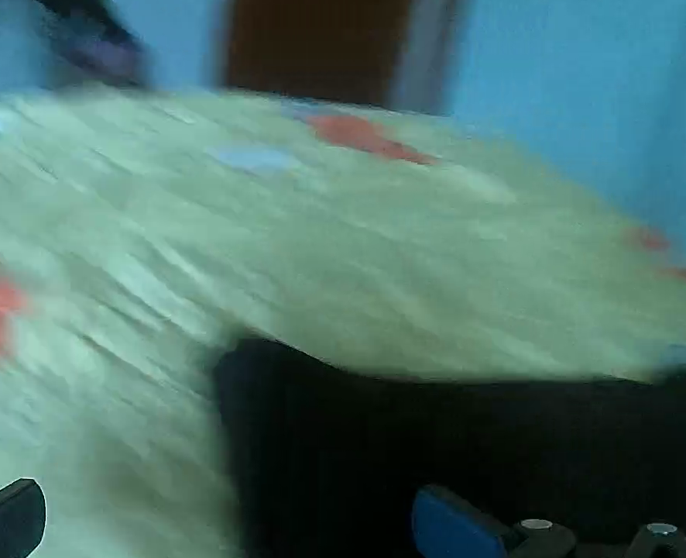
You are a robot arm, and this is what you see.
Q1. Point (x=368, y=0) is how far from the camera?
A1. The depth is 224.8 centimeters.

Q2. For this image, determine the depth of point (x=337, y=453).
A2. I'd estimate 19.4 centimeters.

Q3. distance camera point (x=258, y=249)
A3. Point (x=258, y=249) sits about 33.2 centimeters away.

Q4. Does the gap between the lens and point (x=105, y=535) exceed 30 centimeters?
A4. no

